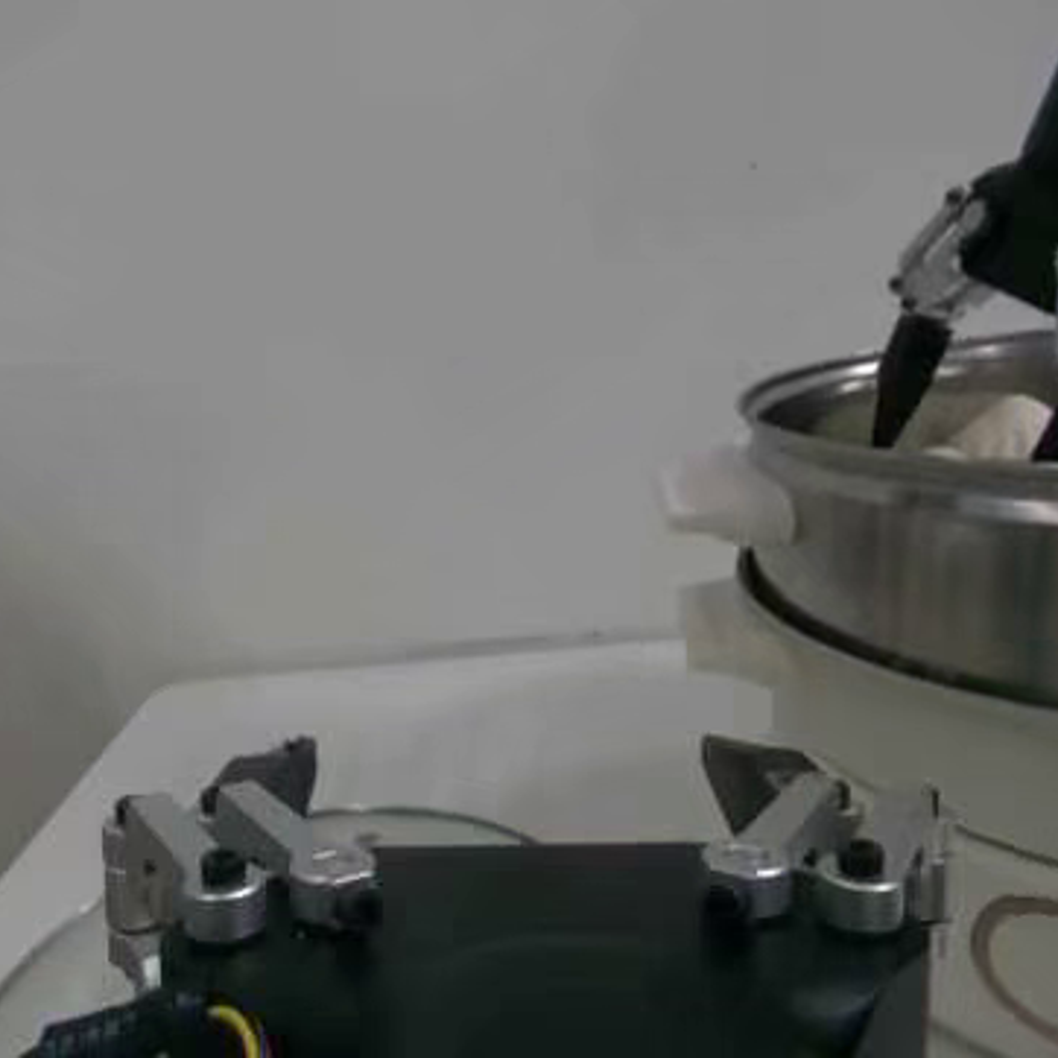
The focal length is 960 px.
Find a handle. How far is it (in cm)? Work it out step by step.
Location: (723, 498)
Endpoints: (661, 495), (787, 495)
Size in the image = 787 − 661 = 126 px
True size ≈ 4.7 cm
Depth = focal length × true size ÷ size in the image = 960 × 4.7 ÷ 126 = 35.8 cm
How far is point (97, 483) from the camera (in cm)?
72.1
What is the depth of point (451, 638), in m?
0.734
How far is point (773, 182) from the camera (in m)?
0.629
